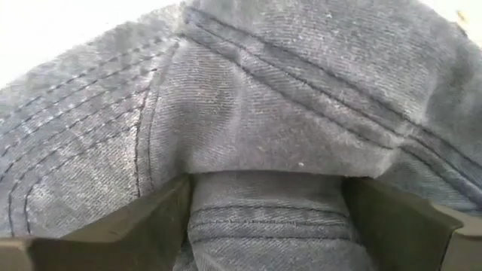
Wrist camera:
| TCP correction for the fabric at (276,96) | Right: 1 mm, up: 41 mm |
| depth reading for the fabric at (276,96) | 81 mm |
